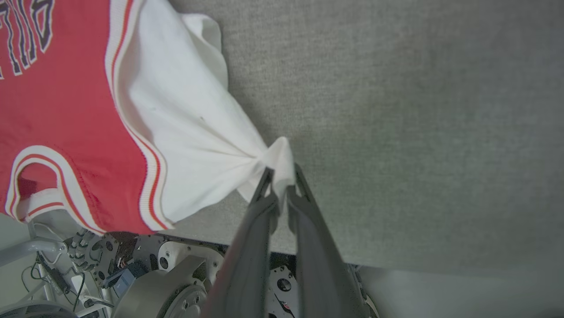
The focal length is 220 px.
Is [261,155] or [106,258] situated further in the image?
[106,258]

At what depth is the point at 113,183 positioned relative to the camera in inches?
6.11

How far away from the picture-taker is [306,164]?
11.6cm

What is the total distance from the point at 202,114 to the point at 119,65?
0.059 m

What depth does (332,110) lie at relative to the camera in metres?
0.105

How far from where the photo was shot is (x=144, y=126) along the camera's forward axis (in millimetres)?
132

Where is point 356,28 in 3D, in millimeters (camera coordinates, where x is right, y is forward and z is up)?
(33, 93, 56)

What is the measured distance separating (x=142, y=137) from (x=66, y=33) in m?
0.088

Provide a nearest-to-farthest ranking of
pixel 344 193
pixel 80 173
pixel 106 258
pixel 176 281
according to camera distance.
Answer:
pixel 344 193, pixel 80 173, pixel 176 281, pixel 106 258

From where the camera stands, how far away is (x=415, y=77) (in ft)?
0.299

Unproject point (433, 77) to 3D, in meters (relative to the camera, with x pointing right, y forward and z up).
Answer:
(0.065, 0.089, 0.033)

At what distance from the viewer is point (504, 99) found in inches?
3.32

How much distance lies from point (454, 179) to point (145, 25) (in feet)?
0.569

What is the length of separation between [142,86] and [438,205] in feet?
0.564

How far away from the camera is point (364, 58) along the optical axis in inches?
3.73

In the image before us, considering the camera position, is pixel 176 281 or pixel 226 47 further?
pixel 176 281

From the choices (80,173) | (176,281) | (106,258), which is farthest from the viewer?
(106,258)

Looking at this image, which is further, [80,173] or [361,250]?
[80,173]

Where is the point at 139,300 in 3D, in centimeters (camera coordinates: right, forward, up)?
(-23.0, 33.9, -23.7)

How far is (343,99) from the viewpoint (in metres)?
0.102

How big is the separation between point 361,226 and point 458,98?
7.5cm

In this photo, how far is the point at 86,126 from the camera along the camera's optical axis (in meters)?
0.152

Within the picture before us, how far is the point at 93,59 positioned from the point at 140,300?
14.92 inches
